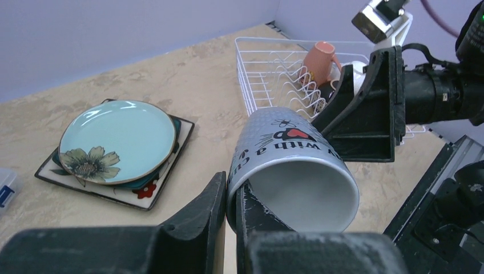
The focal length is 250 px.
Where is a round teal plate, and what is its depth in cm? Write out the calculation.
Pixel: (116, 145)
Edges: (60, 142), (174, 142)
Apparent span = 174 - 60 = 114 px
Physical span ≈ 19.6 cm
Distance = focal length * physical span / apparent span = 250 * 19.6 / 114 = 43.0 cm
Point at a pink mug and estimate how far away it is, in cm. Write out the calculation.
Pixel: (319, 59)
Edges: (301, 84), (334, 50)
Apparent span = sqrt((334 - 301)^2 + (84 - 50)^2) = 47 px
Physical span ≈ 11.4 cm
Distance = focal length * physical span / apparent span = 250 * 11.4 / 47 = 60.6 cm
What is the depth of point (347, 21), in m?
0.763
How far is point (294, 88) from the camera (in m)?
0.693
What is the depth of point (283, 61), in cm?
77.1
